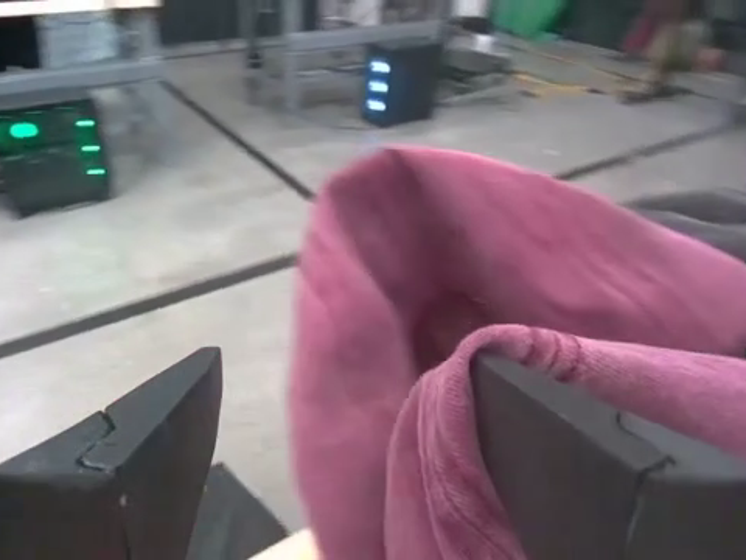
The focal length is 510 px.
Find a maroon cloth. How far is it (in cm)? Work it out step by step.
Position in the image: (460, 246)
Opposite edges: (294, 353), (732, 353)
Apparent size = 732 - 294 = 438 px
Physical size ≈ 14.6 cm
Depth = focal length × physical size / apparent size = 510 × 14.6 / 438 = 17.0 cm
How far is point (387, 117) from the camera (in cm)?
327.4
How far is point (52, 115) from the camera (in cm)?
223.9
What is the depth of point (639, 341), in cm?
17.0
